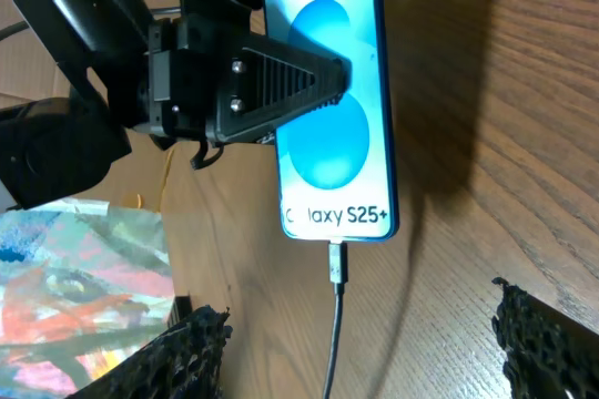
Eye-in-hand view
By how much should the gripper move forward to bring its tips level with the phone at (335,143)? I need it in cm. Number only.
11.2

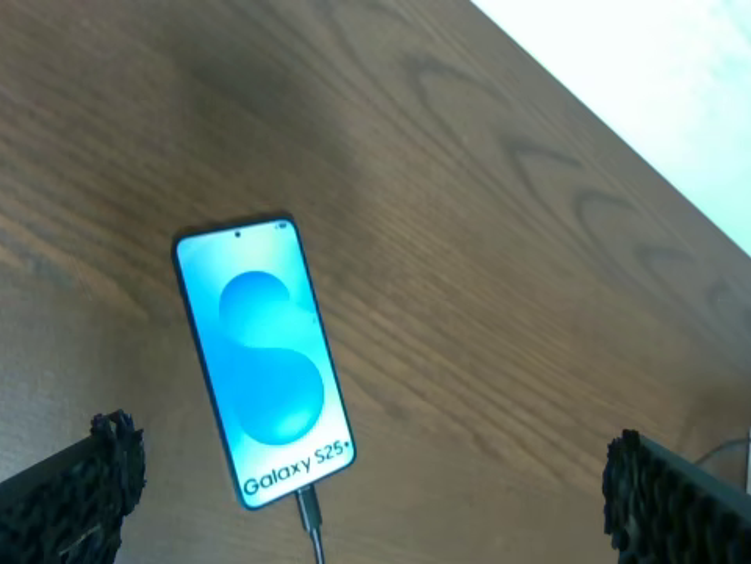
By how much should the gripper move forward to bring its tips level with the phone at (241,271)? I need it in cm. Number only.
19.4

